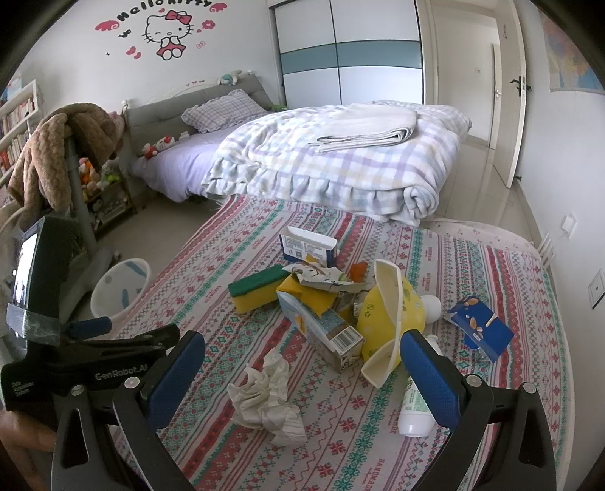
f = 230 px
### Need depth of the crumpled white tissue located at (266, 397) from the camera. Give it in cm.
Somewhere near 16.2 centimeters.

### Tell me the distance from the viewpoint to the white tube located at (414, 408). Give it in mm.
Somewhere near 177 millimeters.

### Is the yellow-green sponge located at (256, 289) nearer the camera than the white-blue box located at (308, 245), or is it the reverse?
The yellow-green sponge is closer to the camera.

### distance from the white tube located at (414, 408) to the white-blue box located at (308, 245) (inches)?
Around 10.1 inches.

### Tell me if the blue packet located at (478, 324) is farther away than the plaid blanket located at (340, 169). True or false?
false

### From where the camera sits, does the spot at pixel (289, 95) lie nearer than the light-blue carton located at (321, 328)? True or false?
false

